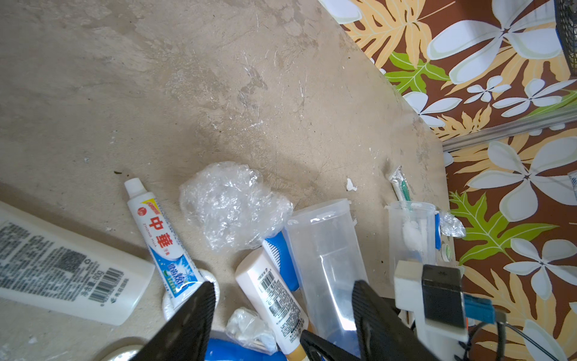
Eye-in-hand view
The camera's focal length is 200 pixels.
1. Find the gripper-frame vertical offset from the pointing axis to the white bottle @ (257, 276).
Shift 8.1 cm down.
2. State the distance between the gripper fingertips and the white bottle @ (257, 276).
My estimate: 11.3 cm.
